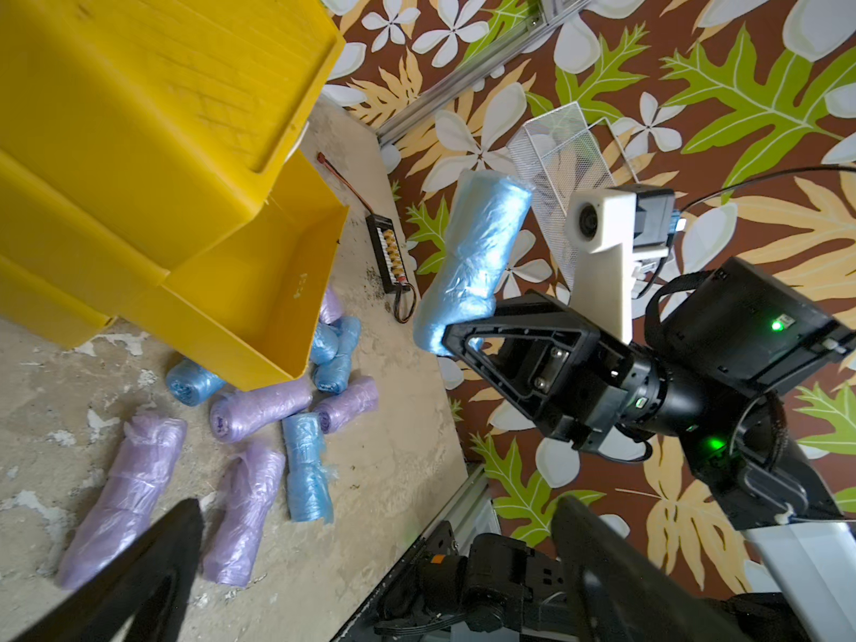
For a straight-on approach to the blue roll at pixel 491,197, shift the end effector 6.0 cm right and 5.3 cm up.
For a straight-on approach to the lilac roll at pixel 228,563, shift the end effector 12.1 cm left and 20.1 cm down.
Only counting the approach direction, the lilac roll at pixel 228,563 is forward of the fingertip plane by 10.7 cm.
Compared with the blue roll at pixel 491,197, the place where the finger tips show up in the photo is lower.
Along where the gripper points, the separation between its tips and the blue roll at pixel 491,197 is 14.2 cm.
